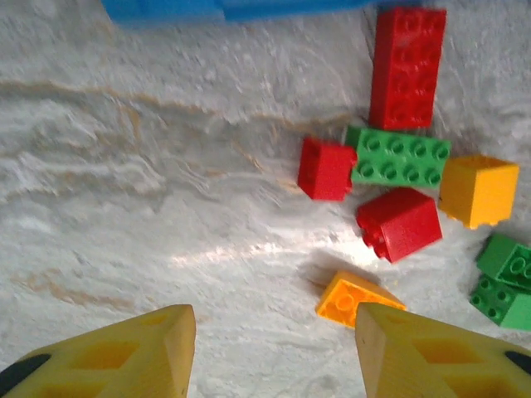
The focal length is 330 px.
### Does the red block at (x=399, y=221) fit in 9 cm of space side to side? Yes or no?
yes

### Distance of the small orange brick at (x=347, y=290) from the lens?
22.5 cm

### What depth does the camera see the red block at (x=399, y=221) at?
20.1 cm

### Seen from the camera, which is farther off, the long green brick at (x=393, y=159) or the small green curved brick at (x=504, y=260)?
the small green curved brick

